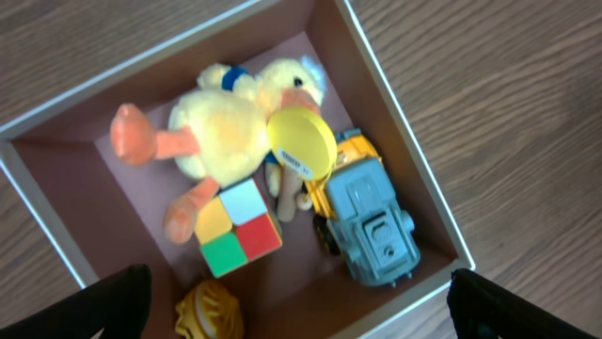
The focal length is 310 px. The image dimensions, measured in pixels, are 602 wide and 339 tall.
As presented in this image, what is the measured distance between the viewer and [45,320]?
0.06 meters

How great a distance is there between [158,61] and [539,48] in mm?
314

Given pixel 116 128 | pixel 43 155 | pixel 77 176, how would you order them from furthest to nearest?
pixel 77 176, pixel 43 155, pixel 116 128

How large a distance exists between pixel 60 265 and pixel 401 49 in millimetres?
326

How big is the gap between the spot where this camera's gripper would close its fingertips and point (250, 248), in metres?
0.11

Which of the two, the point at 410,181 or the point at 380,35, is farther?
the point at 380,35

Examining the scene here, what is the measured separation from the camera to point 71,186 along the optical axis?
18.1 cm

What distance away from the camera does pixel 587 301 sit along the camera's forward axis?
29.8 centimetres

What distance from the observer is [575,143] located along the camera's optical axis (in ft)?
0.93

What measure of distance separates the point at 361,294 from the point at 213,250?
0.10 meters

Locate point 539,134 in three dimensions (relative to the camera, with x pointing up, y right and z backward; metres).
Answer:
(0.034, 0.218, -0.278)

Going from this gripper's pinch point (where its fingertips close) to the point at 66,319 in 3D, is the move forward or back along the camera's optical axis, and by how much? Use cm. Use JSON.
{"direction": "back", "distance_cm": 3.3}

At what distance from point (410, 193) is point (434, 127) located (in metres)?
0.09

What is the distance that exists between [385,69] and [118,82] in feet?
0.65

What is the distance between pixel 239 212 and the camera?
201 mm

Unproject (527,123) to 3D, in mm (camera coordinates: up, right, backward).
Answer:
(43, 205, -275)

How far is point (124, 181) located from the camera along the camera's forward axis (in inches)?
9.36

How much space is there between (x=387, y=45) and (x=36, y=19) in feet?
0.88

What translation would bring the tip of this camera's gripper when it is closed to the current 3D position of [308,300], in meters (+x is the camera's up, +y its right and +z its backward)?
(-0.068, 0.007, -0.143)

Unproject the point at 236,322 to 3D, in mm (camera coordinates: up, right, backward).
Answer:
(-110, -47, -220)

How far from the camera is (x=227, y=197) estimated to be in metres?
0.20

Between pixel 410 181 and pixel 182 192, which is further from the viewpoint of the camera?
pixel 182 192

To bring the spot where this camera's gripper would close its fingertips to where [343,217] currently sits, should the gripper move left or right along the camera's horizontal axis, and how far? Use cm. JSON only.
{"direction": "right", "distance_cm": 2.7}

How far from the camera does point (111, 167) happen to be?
0.774 ft

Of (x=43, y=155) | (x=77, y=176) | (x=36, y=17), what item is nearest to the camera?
(x=43, y=155)

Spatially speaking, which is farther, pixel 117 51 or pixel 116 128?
pixel 117 51

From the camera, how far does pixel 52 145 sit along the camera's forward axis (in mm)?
182
